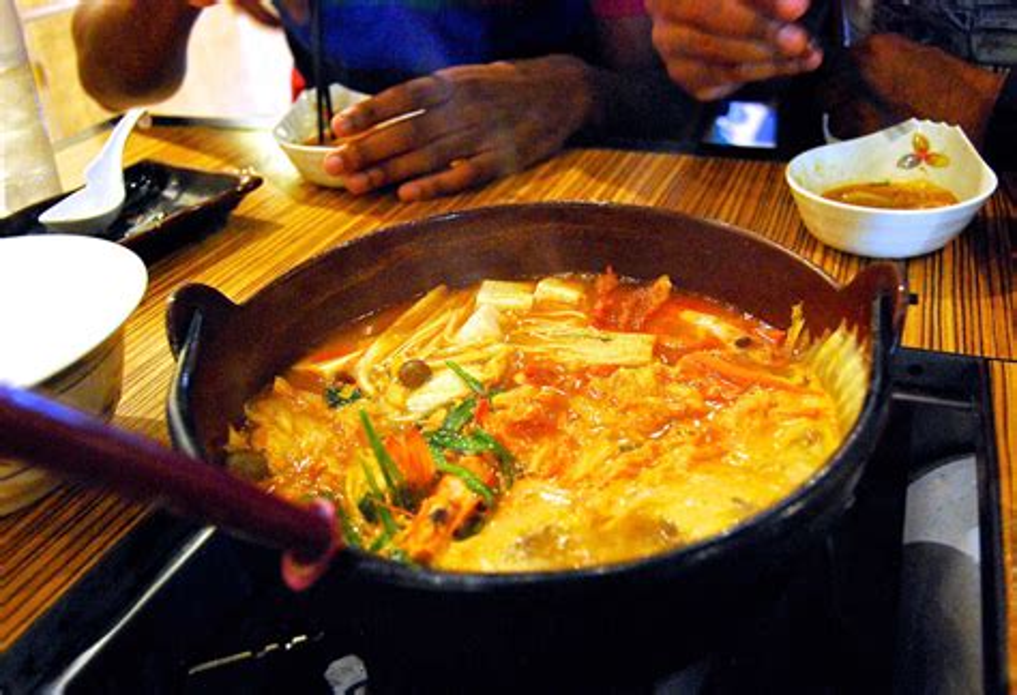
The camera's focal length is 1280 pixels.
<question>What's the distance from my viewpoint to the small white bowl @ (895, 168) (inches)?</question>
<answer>The distance between the lens and the small white bowl @ (895, 168) is 33.0 in.</answer>
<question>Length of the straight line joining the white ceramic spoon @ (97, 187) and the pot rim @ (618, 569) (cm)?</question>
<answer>Taking depth into account, the white ceramic spoon @ (97, 187) and the pot rim @ (618, 569) are 55.9 cm apart.</answer>
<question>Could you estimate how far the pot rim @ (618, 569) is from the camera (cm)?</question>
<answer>The pot rim @ (618, 569) sits 45.2 cm from the camera.</answer>
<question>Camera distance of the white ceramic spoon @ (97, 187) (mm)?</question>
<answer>The z-distance from the camera to the white ceramic spoon @ (97, 187) is 872 mm.</answer>
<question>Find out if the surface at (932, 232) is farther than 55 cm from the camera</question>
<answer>Yes</answer>
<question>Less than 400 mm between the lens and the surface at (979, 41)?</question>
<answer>No</answer>
